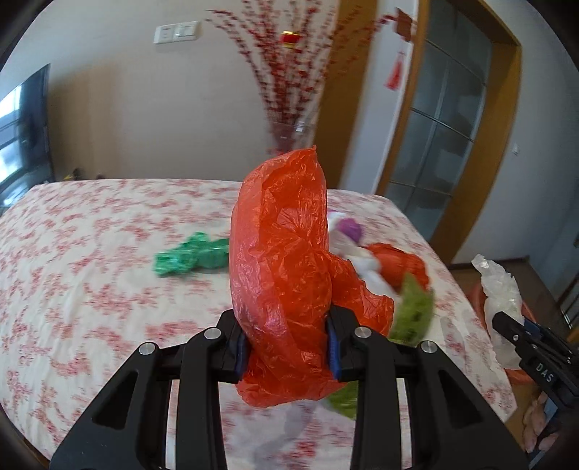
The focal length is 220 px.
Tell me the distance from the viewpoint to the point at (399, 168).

128.6 cm

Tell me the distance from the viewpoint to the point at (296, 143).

55.5 cm

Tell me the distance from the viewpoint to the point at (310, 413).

15.0 cm

